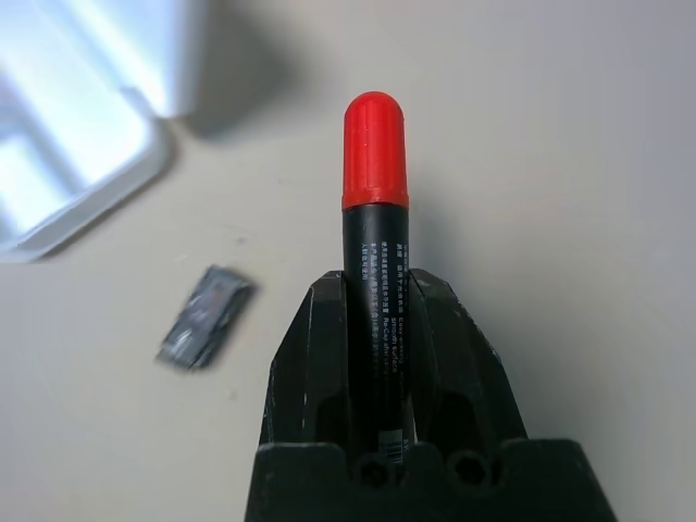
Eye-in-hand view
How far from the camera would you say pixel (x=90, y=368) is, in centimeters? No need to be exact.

17 cm.

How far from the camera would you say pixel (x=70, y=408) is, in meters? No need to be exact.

0.17 m.

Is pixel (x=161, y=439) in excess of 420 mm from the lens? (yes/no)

No.

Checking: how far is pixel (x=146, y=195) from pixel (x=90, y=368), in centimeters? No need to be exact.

8 cm.

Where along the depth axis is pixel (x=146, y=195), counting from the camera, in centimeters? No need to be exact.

19 cm.

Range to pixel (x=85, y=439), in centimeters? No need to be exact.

17 cm.

